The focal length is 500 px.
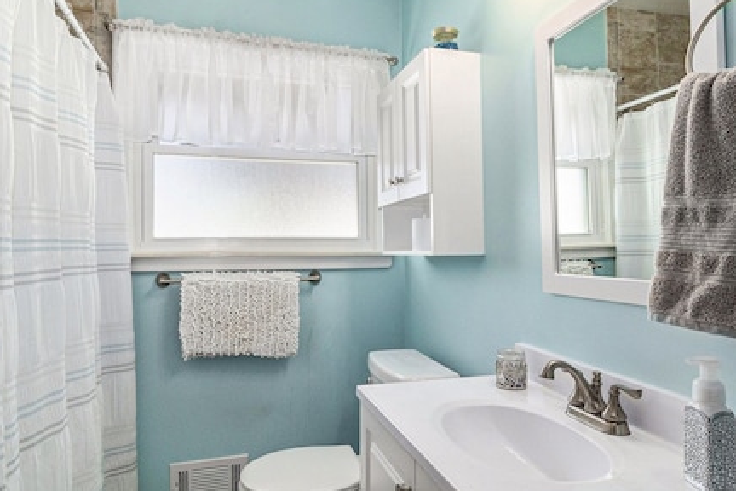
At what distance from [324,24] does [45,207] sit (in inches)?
58.5

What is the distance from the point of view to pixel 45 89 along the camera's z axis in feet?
4.24

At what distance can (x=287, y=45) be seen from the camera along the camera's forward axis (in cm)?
215

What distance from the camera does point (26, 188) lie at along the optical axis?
1162 mm

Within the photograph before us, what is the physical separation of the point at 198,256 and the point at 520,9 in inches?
58.3

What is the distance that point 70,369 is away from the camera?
1399mm

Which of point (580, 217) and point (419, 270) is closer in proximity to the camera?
point (580, 217)

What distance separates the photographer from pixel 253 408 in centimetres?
211

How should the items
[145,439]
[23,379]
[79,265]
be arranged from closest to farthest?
[23,379] < [79,265] < [145,439]

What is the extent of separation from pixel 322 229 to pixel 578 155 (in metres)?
1.31

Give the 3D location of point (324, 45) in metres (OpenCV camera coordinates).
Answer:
(-0.19, -0.87, 2.21)

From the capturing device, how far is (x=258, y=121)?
6.94ft

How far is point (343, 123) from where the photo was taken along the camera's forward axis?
222 cm

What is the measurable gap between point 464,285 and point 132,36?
1598mm

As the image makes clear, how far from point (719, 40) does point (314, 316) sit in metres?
1.72

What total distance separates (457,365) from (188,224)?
4.15 feet

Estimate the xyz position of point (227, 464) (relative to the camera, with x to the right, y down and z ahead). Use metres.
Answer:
(-0.59, 0.92, 2.06)

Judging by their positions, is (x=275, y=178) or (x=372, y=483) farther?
(x=275, y=178)

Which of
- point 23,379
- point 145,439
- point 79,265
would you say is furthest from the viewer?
point 145,439

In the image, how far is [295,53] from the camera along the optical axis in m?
2.16

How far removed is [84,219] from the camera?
1501 millimetres

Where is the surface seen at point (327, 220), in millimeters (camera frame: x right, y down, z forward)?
(-184, -112, 2306)
